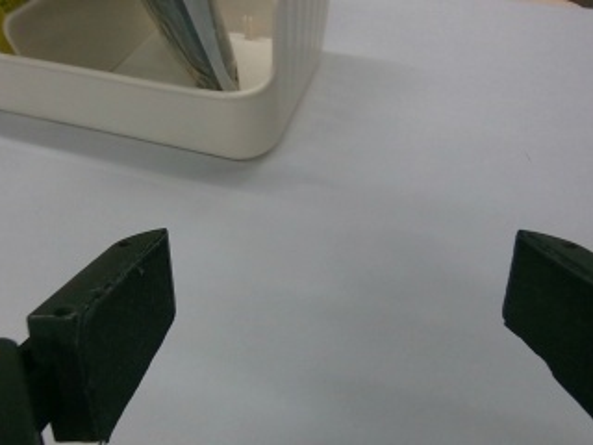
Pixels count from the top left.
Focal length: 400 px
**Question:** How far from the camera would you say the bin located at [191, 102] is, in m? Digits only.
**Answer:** 0.186

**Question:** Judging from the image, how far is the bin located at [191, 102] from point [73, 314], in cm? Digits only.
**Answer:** 14.4

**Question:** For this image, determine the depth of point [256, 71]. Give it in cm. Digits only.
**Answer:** 27.1

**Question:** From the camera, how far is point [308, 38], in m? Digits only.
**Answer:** 0.233

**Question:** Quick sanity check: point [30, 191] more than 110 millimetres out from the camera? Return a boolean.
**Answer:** True

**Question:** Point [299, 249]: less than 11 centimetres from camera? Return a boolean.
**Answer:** False

